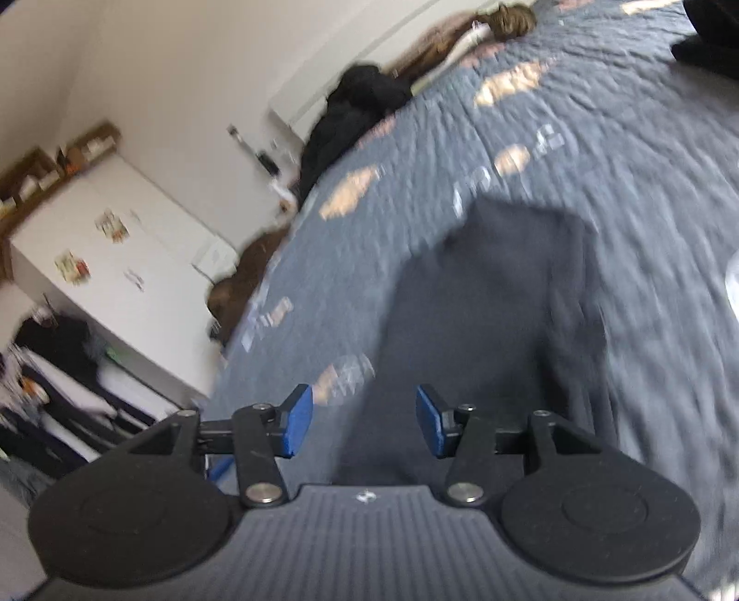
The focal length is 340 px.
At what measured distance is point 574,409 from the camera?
16.5cm

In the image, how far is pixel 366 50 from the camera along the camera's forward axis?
4.401 ft

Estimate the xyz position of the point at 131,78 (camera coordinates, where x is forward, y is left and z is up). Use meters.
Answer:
(1.501, 1.574, 1.561)

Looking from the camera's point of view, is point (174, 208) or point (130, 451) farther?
point (174, 208)

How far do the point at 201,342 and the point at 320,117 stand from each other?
1.531 meters

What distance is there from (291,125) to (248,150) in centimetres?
39.9

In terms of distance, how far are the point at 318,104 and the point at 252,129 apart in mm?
500

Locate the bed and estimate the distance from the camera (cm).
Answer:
[601, 139], 30.9 cm

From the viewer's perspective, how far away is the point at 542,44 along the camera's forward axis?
636 millimetres

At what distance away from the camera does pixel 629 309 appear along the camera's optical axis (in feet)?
0.631

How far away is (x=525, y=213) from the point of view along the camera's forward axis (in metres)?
0.305

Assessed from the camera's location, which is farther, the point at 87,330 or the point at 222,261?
the point at 222,261

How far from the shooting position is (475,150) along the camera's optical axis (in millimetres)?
533

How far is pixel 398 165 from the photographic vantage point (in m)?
0.774

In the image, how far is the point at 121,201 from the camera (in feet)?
6.226

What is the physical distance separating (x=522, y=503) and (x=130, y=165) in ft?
9.670

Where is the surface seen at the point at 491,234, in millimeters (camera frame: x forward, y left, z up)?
(324, -126, 77)

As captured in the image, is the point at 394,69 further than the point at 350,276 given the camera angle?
Yes
